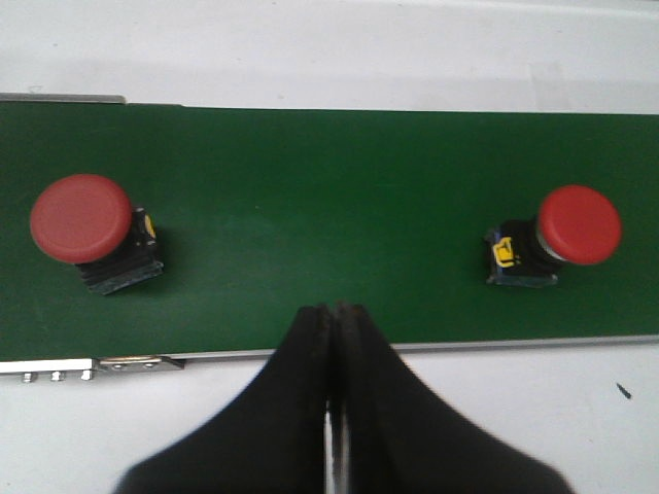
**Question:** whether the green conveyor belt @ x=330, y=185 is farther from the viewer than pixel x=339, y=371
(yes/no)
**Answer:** yes

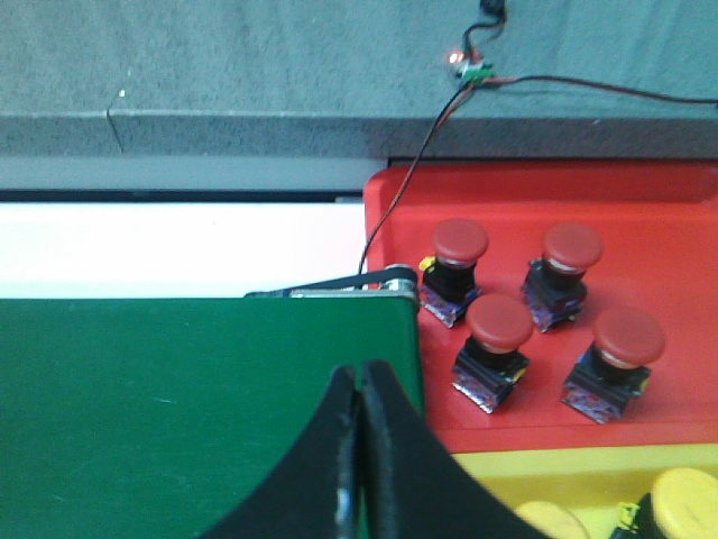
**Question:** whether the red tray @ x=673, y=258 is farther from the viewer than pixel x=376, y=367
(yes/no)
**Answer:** yes

